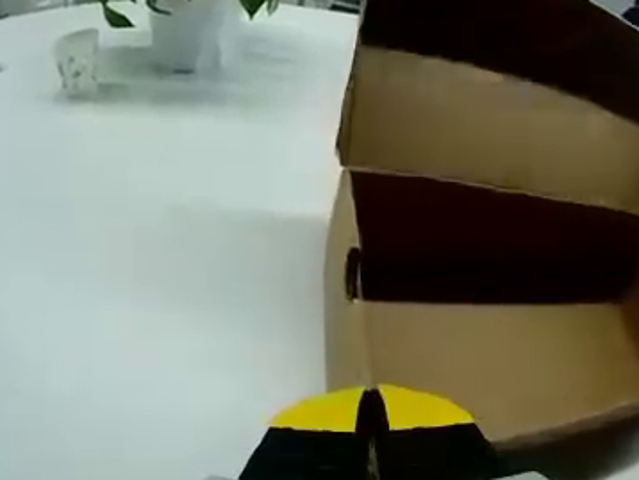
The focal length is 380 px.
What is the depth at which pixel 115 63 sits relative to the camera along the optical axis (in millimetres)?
510

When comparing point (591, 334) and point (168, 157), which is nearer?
point (591, 334)

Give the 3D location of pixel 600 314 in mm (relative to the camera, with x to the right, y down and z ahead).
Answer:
(230, 67, 245)

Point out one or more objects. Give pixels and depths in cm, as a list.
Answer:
- lid (513, 82): 23.4 cm
- shoe box (522, 332): 23.5 cm

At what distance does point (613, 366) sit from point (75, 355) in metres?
0.385

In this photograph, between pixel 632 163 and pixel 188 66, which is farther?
pixel 188 66

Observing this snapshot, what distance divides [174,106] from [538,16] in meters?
0.401

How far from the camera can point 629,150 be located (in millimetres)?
236

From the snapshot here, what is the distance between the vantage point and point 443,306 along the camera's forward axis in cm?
24.5

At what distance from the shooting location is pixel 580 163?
0.780 ft

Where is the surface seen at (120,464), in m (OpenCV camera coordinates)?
(-0.115, 0.124, 0.161)

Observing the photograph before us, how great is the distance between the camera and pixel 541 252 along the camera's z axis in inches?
9.71

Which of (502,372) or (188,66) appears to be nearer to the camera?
(502,372)

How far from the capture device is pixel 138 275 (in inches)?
9.80

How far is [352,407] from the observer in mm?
96

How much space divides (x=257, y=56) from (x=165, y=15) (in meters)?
0.195

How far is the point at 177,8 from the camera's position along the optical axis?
0.402 metres

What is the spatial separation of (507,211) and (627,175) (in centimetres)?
14.0
